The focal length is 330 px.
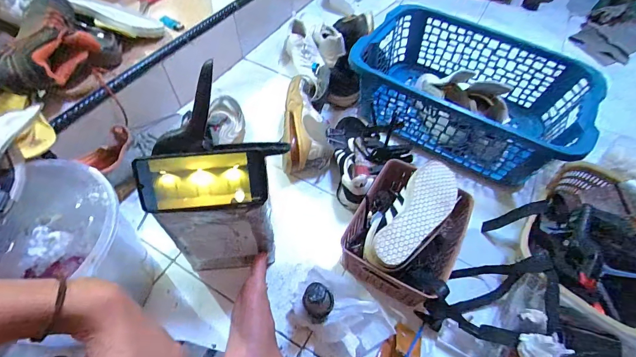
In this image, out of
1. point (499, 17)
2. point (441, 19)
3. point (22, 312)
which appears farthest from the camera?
point (499, 17)

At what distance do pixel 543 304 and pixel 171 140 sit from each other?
0.643m

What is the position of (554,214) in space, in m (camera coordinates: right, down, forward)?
(0.520, 0.078, 0.721)

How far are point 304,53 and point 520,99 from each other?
0.618 metres

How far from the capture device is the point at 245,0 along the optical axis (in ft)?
3.048

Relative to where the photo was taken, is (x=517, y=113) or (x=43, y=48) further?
(x=517, y=113)

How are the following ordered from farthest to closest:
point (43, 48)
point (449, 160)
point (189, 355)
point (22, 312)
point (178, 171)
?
point (449, 160)
point (43, 48)
point (189, 355)
point (178, 171)
point (22, 312)

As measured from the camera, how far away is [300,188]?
758 millimetres

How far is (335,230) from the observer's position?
2.312ft

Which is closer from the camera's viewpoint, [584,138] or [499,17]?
[584,138]

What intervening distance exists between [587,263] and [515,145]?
0.818ft

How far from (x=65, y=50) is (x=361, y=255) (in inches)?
26.80

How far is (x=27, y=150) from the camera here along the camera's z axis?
1.884ft

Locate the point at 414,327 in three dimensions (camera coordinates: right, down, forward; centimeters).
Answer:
(17.2, 26.4, 58.7)

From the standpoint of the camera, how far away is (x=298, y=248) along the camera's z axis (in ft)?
2.249

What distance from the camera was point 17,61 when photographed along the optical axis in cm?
57.9

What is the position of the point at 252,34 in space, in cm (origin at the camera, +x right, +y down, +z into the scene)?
(-20.9, -45.8, 102.7)

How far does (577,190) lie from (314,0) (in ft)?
3.430

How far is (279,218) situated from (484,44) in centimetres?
71.3

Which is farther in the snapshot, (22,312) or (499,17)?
(499,17)

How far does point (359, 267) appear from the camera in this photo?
1.993 ft

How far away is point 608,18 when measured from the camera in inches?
44.90

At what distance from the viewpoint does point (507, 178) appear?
31.04 inches
